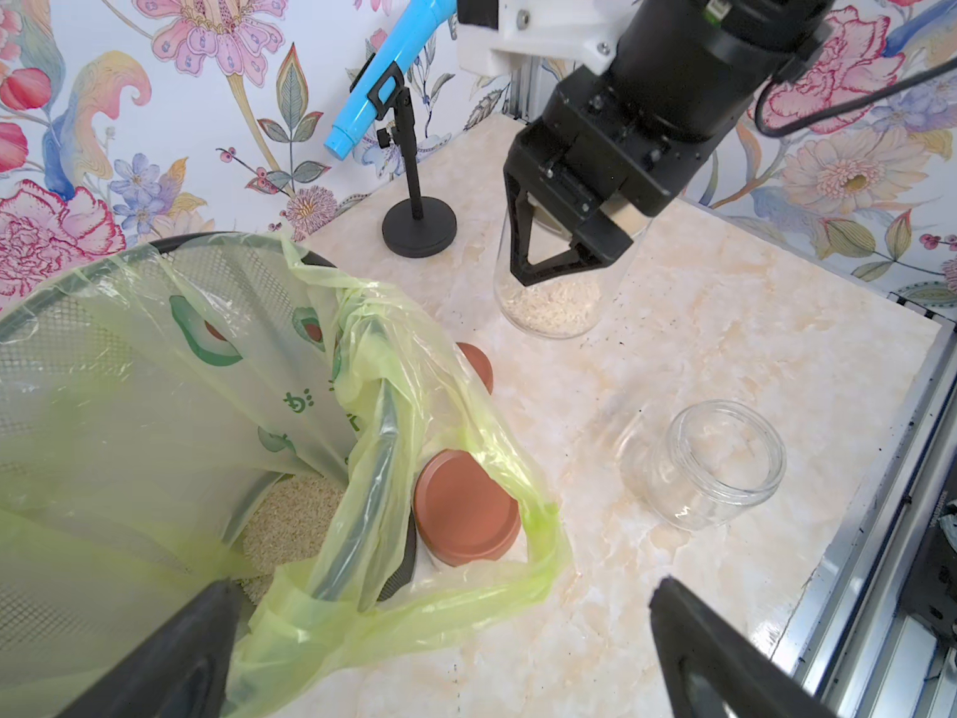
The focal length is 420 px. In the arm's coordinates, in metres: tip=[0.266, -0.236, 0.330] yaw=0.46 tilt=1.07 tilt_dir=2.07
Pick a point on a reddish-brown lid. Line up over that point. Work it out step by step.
Reddish-brown lid: at (467, 515)
Where the gripper would land: (472, 657)
Error right in the image: about 0.001 m
Error up in the image: about 0.079 m
Image right, in the arm's axes = (cos(yaw), sin(yaw)) = (cos(0.46), sin(0.46)) = (0.896, 0.444)
Image up, in the arm's axes = (-sin(yaw), cos(yaw)) = (-0.444, 0.896)
Move = error right * image right + error up * image up = 0.001 * (0.896, 0.444) + 0.079 * (-0.444, 0.896) = (-0.034, 0.071) m
New position = tip + move = (0.266, -0.236) + (-0.034, 0.071) = (0.232, -0.165) m
Length of the move = sqrt((-0.034)^2 + 0.071^2) = 0.079 m
Lined up to begin with (within 0.02 m)? 0.079 >= 0.02, so no
